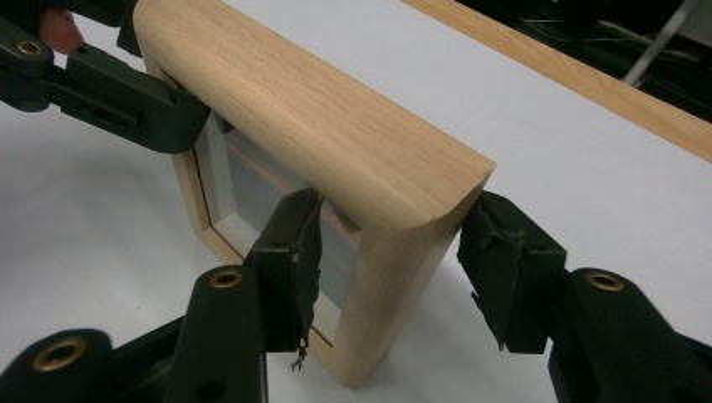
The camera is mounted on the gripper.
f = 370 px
(1) Quick one: depth of the spot at <106, 125>?
Solution: 119 millimetres
(2) Work out how far the spot at <328, 319> is from the camera's viewpoint.
Solution: 141 millimetres
(3) Please tell me the depth of the spot at <625, 256> as seen from the camera.
Solution: 220 millimetres
